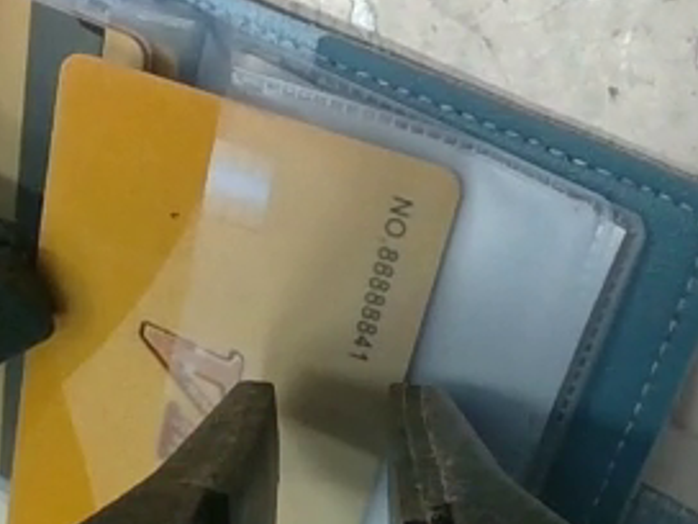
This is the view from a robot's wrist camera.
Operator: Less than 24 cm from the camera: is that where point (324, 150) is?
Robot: yes
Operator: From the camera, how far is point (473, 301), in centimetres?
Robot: roughly 14.3 cm
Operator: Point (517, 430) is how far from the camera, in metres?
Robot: roughly 0.145 m
